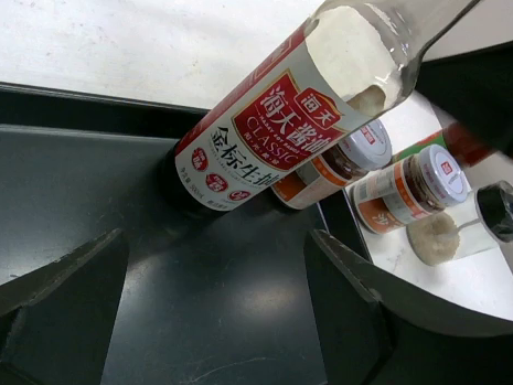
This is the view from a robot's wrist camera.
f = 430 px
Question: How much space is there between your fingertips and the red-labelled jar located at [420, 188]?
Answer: About 0.311 m.

